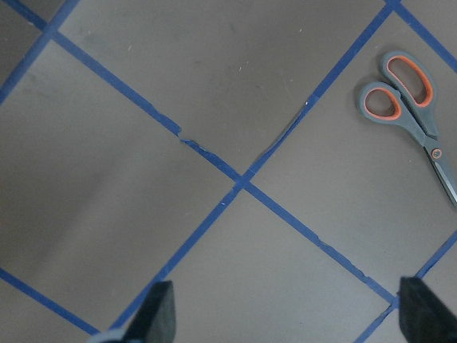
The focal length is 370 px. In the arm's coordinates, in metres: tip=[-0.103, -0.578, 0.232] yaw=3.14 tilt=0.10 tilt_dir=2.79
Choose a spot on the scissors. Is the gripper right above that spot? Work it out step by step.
Scissors: at (413, 116)
Spot straight below the gripper: (248, 177)
Error right in the image ≈ 0.176 m
Error up in the image ≈ 0.059 m
Image right, in the arm's axes = (cos(yaw), sin(yaw)) = (cos(3.14), sin(3.14)) = (-1.000, 0.002)
Image up, in the arm's axes = (-sin(yaw), cos(yaw)) = (-0.002, -1.000)
Move = error right * image right + error up * image up = 0.176 * (-1.000, 0.002) + 0.059 * (-0.002, -1.000) = (-0.176, -0.059) m
Target = tip + move = (-0.103, -0.578) + (-0.176, -0.059) = (-0.279, -0.637) m
Length of the move = sqrt((-0.176)^2 + (-0.059)^2) = 0.186 m
Lined up (within 0.02 m)? 0.186 >= 0.02, so no
